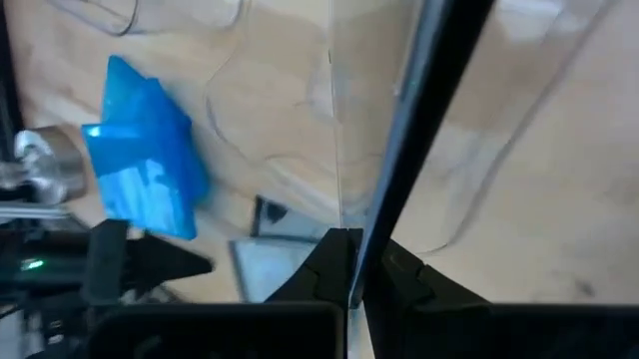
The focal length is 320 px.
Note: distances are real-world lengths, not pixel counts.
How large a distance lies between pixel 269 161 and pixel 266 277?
132 millimetres

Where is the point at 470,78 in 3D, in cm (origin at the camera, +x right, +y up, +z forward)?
(10.2, 7.1, 22.0)

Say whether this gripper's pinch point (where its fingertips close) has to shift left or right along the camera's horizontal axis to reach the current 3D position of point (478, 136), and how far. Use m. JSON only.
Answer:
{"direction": "right", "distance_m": 0.101}

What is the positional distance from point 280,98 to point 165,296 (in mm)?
379

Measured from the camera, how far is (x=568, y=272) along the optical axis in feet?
0.75

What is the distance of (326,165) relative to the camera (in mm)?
298

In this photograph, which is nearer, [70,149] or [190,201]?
[190,201]

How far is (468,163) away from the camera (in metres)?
0.24

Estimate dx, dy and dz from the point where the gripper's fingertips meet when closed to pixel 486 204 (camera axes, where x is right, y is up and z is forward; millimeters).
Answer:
(113, 1, 132)

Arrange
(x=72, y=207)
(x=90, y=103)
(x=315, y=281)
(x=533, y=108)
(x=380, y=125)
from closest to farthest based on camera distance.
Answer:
1. (x=315, y=281)
2. (x=533, y=108)
3. (x=380, y=125)
4. (x=90, y=103)
5. (x=72, y=207)

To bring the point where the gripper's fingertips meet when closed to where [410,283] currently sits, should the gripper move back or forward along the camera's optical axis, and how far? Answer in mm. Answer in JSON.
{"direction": "back", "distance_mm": 43}

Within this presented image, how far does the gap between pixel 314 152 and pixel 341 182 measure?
0.127 ft

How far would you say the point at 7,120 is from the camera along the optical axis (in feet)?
1.85

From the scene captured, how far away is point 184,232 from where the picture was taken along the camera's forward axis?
374 millimetres

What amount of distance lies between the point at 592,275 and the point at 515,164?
9.3 cm

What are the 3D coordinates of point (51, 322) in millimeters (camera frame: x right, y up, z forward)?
(-212, -111, 252)

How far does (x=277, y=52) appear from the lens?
288 mm

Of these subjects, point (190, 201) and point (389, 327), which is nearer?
point (389, 327)

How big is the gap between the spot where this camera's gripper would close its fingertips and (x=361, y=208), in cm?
18.8

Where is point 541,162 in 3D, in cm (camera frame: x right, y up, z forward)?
(14.8, 1.3, 21.5)

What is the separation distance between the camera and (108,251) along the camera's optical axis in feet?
0.77

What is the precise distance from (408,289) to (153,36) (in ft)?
1.31

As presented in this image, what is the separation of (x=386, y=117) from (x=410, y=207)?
0.255ft

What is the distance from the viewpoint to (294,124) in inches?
11.91

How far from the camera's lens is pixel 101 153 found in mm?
413

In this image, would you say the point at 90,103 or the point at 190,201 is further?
the point at 90,103

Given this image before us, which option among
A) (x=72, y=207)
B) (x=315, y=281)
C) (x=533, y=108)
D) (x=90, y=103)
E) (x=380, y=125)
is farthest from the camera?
(x=72, y=207)
